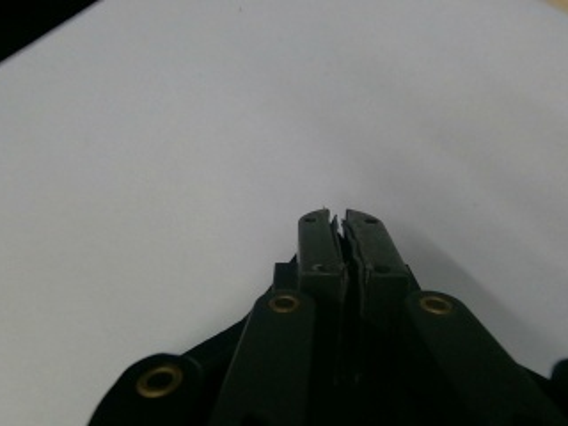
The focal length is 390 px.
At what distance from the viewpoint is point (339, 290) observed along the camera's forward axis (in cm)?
7.9

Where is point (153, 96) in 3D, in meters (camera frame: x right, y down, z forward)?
(-0.061, -0.055, 0.183)

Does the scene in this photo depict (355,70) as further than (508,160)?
Yes

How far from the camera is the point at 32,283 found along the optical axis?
153mm

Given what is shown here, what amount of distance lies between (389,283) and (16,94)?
21.6 centimetres

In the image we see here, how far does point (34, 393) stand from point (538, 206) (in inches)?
7.24

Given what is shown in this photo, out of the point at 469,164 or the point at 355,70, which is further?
the point at 355,70

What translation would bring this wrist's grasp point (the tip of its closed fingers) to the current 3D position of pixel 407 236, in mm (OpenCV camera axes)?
(30, 0, 20)

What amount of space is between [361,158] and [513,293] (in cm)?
7.0

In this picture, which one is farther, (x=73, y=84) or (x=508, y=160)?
(x=73, y=84)

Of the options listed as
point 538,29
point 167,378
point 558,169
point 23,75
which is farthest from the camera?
point 23,75

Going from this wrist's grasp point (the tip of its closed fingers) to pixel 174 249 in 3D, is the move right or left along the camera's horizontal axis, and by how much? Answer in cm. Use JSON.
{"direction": "left", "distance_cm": 5.4}

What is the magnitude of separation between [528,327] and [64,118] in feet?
0.69

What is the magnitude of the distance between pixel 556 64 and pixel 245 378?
0.556 ft

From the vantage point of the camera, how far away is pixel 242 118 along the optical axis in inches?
6.60

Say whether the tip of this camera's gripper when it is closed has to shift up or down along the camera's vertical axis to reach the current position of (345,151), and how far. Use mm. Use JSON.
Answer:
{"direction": "up", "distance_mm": 33}

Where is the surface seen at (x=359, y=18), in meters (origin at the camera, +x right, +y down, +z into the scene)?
(0.036, -0.091, 0.179)

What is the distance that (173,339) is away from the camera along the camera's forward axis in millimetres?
133

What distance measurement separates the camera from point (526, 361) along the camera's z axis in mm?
110

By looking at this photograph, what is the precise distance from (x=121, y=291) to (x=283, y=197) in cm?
6.9

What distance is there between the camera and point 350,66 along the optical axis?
16.8 centimetres

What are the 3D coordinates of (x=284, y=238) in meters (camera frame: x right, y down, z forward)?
(0.000, 0.009, 0.140)

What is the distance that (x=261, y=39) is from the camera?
18.5cm

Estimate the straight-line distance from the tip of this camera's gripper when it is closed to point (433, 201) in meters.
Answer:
0.05

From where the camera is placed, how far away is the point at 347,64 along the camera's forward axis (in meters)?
0.17

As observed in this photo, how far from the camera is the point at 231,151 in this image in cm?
16.1

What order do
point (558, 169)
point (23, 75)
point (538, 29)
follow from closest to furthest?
point (558, 169), point (538, 29), point (23, 75)
